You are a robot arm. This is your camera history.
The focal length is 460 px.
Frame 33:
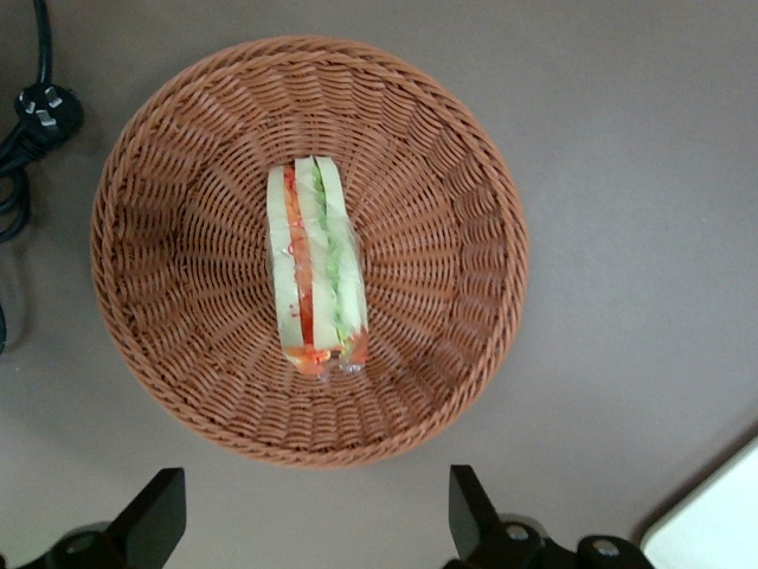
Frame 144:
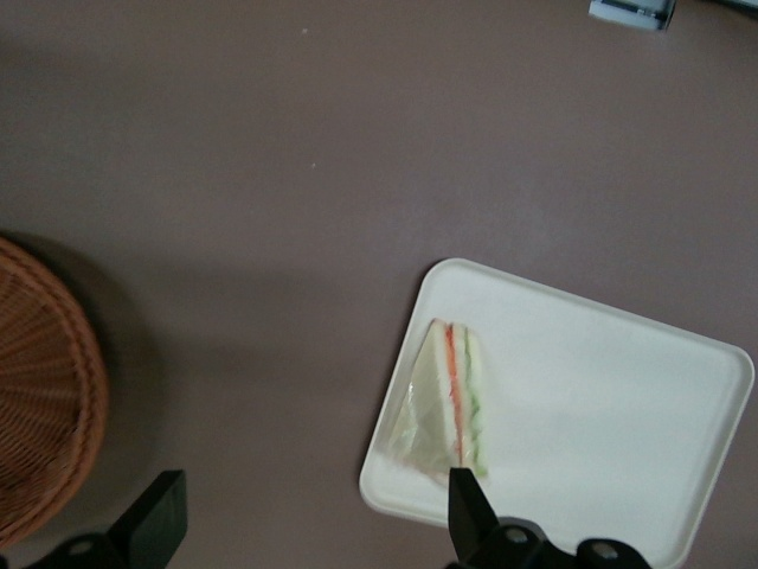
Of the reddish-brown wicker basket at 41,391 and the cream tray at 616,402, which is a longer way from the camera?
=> The cream tray.
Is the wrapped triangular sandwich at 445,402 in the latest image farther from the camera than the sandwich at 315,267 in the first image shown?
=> Yep.
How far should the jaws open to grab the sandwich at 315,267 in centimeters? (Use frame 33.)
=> 5.1 cm.
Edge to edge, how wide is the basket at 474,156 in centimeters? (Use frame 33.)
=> 29.1 cm.
